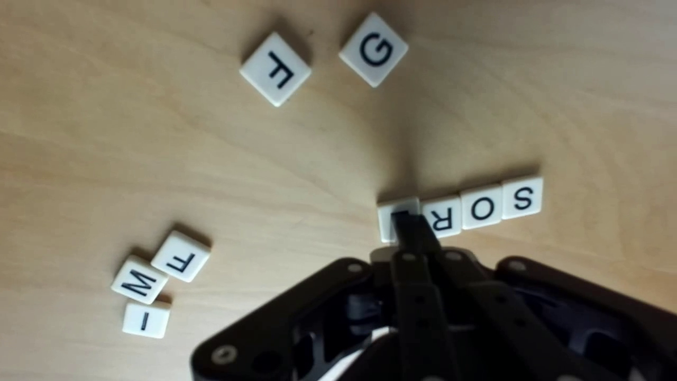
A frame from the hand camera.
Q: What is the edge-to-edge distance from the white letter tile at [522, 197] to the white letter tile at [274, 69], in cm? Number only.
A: 9.5
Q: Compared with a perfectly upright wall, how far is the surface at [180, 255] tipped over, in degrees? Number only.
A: 85
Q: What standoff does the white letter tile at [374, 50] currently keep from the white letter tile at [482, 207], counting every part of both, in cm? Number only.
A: 6.2
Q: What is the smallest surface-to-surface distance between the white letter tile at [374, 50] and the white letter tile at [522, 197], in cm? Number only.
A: 7.2
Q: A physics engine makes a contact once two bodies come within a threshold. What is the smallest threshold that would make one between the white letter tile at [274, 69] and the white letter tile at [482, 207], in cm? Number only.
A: 8.3
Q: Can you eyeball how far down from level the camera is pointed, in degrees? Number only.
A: 64
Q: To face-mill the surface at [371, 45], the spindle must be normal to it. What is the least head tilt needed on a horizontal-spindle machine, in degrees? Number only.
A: 89
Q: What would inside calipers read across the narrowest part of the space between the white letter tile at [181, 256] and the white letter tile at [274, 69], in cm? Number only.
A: 6.8
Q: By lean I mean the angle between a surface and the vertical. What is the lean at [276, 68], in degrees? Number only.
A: 89
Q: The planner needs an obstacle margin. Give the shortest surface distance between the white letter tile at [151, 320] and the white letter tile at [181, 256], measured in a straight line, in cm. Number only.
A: 1.8
